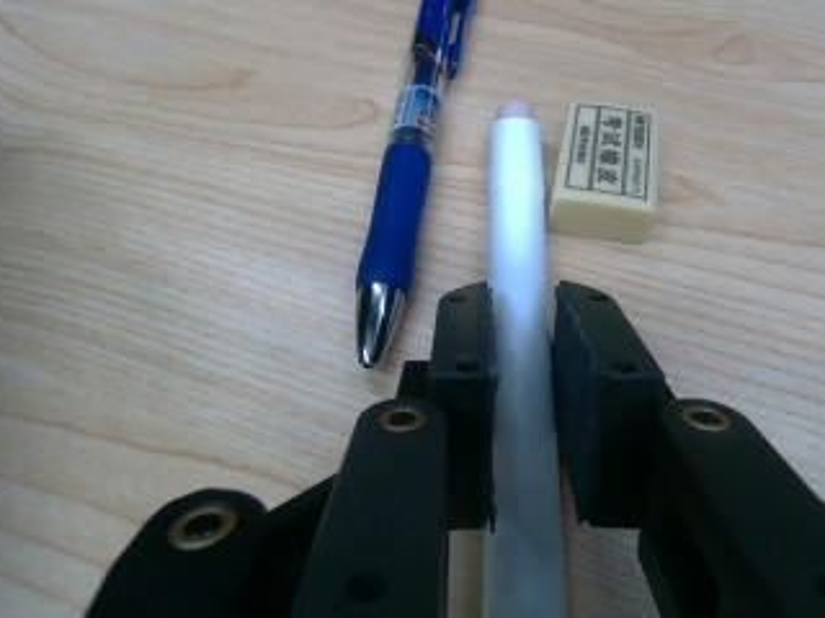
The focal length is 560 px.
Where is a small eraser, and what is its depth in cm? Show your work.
Location: (604, 176)
Edges: (557, 164), (654, 178)
Apparent size = √((654 − 557)² + (178 − 164)²) = 98 px
True size ≈ 2.2 cm
Depth = focal length × true size ÷ apparent size = 560 × 2.2 ÷ 98 = 12.6 cm
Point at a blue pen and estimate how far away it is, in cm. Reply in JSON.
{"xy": [385, 271], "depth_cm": 11.5}
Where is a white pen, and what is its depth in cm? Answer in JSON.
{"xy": [524, 557], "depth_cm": 7.7}
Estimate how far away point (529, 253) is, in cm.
10.0
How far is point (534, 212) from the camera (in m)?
0.115
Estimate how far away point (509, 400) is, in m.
0.089
